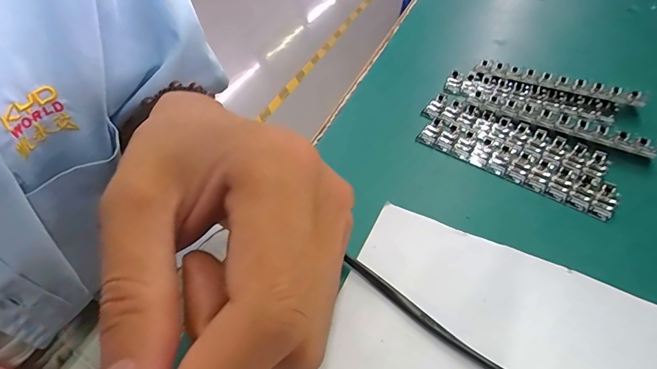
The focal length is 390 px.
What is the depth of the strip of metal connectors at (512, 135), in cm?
24.3
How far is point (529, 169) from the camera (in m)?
0.225
